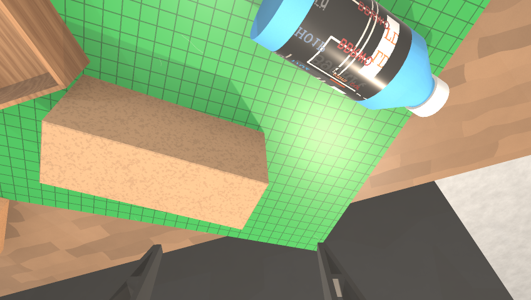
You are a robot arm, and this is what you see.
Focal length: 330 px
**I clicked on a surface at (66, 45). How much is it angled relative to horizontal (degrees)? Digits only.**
90

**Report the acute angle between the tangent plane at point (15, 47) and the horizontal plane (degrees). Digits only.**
0

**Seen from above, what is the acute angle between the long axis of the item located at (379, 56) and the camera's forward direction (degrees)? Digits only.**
54

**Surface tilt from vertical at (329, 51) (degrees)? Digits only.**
79

